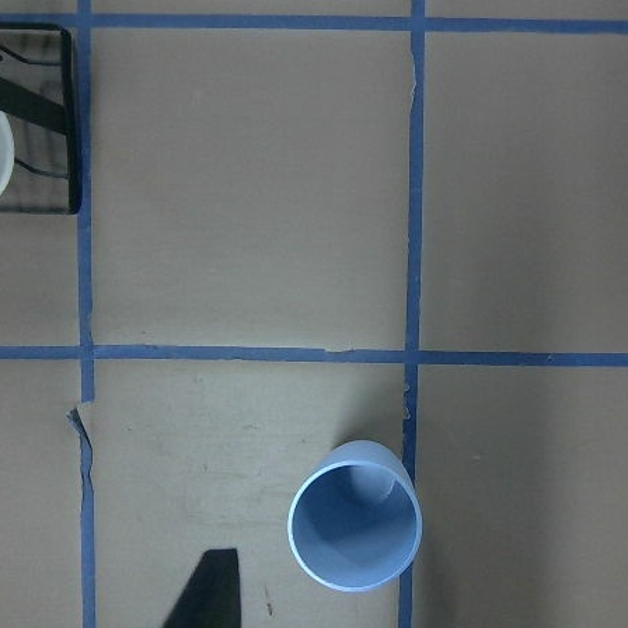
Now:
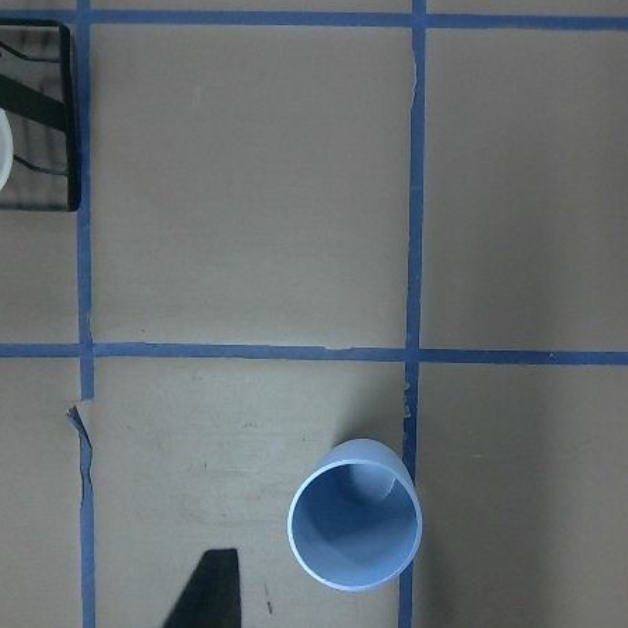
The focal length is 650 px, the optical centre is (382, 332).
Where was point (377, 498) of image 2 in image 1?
[377, 499]
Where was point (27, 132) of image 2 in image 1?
[28, 135]
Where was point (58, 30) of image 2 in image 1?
[58, 33]
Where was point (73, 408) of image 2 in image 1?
[74, 410]
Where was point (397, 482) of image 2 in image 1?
[396, 484]
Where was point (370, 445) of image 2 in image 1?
[370, 446]
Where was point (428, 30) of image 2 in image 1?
[427, 33]
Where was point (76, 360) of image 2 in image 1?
[77, 362]
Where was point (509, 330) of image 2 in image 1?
[508, 331]
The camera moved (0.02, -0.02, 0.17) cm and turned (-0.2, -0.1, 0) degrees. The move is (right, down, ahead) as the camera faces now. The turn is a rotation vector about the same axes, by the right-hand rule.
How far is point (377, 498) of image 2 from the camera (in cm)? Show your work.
In image 1: (377, 499)
Lens distortion: small
With the camera's turn undone = (377, 499) rotated by (0.2, 0.1, 0) degrees = (378, 497)
Shift in x = 378 - 377 = 1 px, too small to triangulate
Estimated depth ≈ 48.3 cm
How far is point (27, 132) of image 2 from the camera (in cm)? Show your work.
In image 1: (28, 135)
Lens distortion: small
With the camera's turn undone = (28, 135) rotated by (0.2, 0.1, 0) degrees = (29, 133)
Shift in x = 29 - 27 = 2 px, too small to triangulate
Estimated depth ≈ 46.2 cm
